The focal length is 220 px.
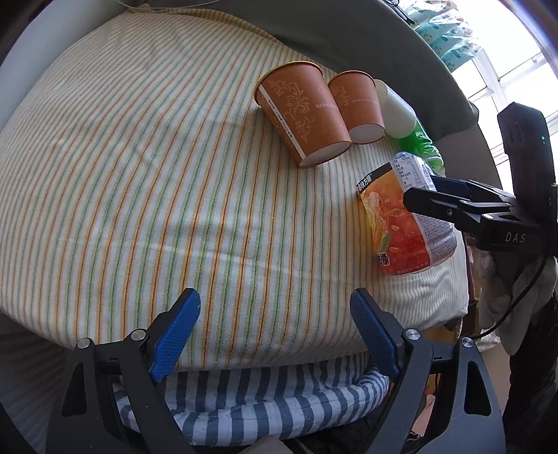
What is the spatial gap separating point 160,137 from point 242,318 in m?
0.15

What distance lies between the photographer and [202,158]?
15.3cm

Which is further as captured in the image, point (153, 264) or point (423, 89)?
point (423, 89)

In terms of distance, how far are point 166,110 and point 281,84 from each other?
0.334ft

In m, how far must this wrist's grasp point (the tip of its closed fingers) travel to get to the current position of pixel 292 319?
0.04

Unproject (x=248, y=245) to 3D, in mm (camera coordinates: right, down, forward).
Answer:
(-19, 9, 150)

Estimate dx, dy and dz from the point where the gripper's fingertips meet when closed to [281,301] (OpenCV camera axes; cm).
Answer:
(0.5, 1.5, 1.8)

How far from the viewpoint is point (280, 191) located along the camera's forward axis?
6.91 inches

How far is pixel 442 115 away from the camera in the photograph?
0.38 metres

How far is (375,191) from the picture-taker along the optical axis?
172 mm

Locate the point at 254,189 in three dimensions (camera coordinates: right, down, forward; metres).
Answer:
(-0.016, -0.033, 0.165)

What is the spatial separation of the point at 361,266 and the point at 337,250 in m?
0.03

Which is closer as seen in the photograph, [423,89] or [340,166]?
[340,166]

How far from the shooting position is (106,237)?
10.8 centimetres

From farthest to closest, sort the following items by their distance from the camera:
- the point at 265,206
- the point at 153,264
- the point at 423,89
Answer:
the point at 423,89
the point at 265,206
the point at 153,264

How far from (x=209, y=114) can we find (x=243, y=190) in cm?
8.2

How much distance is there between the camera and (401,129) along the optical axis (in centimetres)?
27.9

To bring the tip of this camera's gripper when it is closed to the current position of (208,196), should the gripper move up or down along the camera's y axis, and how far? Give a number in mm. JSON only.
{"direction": "up", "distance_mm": 60}

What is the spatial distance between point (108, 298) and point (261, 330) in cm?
10.5

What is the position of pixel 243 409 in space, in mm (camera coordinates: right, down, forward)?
(-29, 160, 143)

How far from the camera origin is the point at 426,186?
150 millimetres

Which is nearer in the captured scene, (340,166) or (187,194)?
(187,194)

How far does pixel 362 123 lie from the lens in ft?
0.69

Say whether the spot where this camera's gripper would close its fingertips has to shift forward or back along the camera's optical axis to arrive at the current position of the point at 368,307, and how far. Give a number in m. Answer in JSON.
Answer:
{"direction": "back", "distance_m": 0.040}

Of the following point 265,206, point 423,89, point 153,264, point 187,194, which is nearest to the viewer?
point 153,264

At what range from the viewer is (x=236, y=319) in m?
0.13
